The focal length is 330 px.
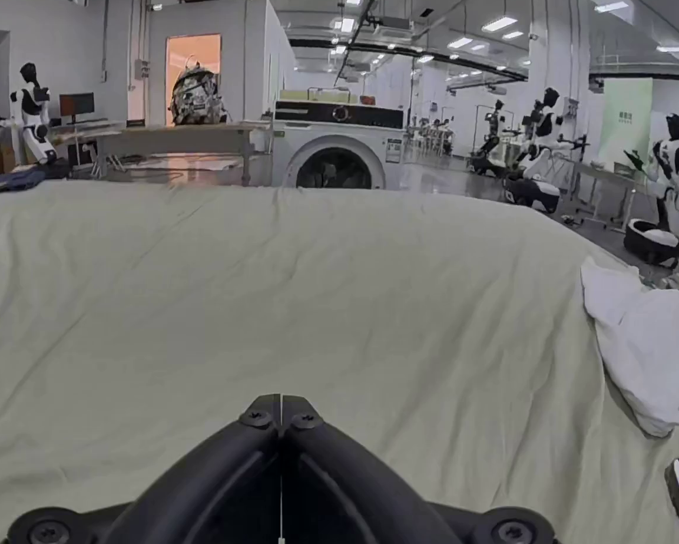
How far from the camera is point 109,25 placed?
12.622 feet

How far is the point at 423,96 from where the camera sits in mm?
6541

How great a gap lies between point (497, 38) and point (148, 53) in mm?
7595

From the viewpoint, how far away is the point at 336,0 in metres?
5.942

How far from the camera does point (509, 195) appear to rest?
404.7cm

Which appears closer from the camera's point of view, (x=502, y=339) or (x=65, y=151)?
(x=502, y=339)

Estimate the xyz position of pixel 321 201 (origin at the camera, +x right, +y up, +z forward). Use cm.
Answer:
(-4.0, 17.0, 79.6)

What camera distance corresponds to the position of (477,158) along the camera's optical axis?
611.9 cm

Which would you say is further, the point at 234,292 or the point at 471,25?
the point at 471,25

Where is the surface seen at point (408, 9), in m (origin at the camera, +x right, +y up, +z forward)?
(1.918, 6.023, 6.215)

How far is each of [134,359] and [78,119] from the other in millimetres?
6141

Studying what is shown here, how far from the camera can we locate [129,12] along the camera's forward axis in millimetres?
3834

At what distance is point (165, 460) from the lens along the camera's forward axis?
0.195 meters

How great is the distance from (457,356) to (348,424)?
14.5cm

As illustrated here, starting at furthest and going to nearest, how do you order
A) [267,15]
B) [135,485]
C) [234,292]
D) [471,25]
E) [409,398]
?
[471,25] → [267,15] → [234,292] → [409,398] → [135,485]

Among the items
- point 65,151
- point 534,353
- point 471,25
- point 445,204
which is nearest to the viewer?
point 534,353

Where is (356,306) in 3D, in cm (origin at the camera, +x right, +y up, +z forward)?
(2.1, -4.2, 40.3)

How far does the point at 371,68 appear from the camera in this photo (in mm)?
6465

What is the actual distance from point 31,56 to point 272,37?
4637mm

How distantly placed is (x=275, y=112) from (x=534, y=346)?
134.3 centimetres

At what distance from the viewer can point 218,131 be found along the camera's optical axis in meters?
1.214

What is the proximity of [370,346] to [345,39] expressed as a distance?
811.1 cm

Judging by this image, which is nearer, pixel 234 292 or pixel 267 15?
pixel 234 292
